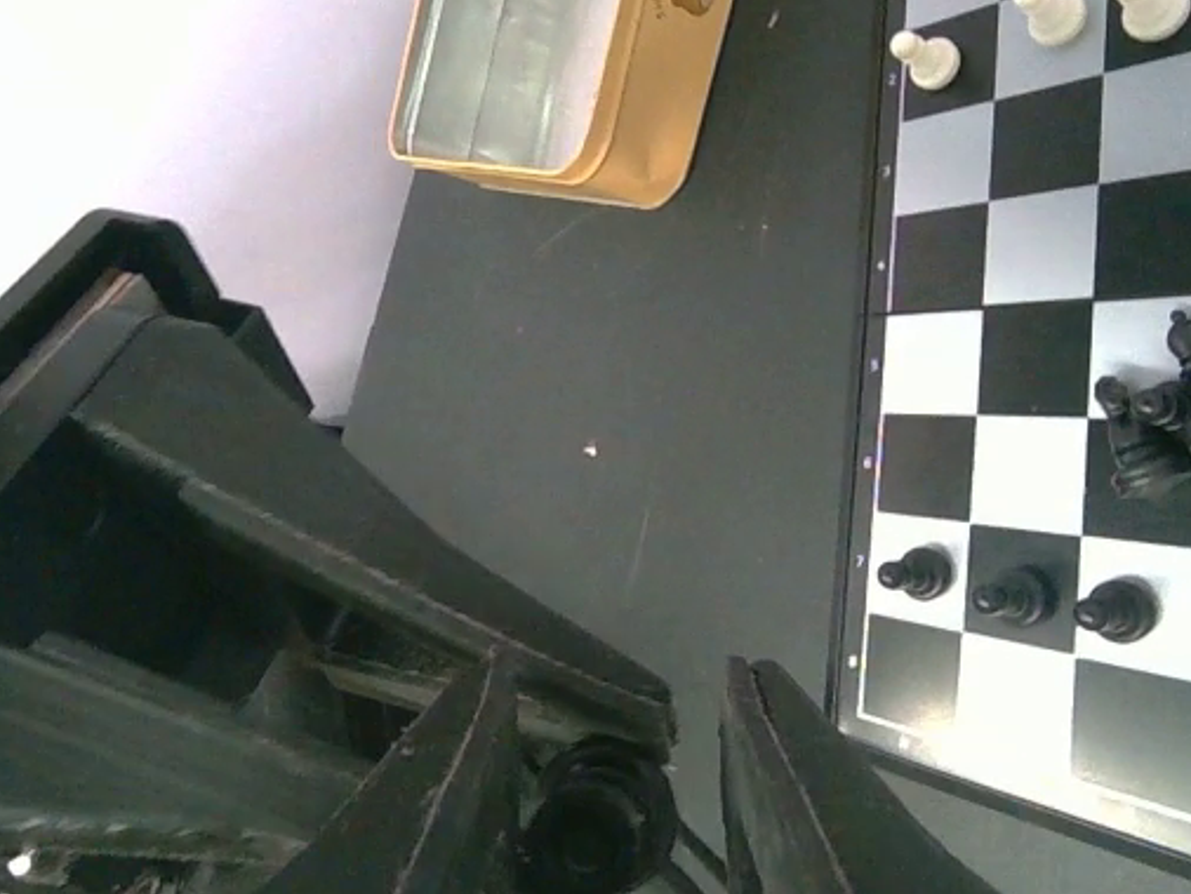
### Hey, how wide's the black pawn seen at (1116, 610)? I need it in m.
0.017 meters

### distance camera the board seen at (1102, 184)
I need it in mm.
250 millimeters

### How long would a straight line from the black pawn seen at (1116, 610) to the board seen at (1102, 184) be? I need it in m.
0.114 meters

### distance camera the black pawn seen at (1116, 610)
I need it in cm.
22.4 centimeters

